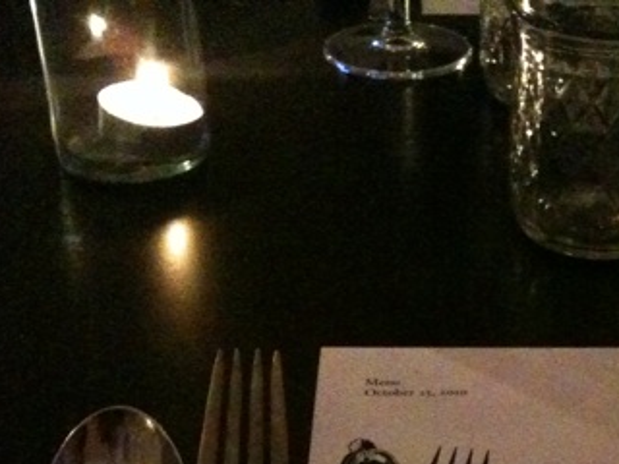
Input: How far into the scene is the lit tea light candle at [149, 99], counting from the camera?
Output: Estimated at 603 mm.
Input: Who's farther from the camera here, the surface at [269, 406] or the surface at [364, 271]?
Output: That's the surface at [364, 271].
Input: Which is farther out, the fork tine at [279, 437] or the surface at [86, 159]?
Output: The surface at [86, 159], by depth.
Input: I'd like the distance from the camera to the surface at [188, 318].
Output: Depth: 519 mm.
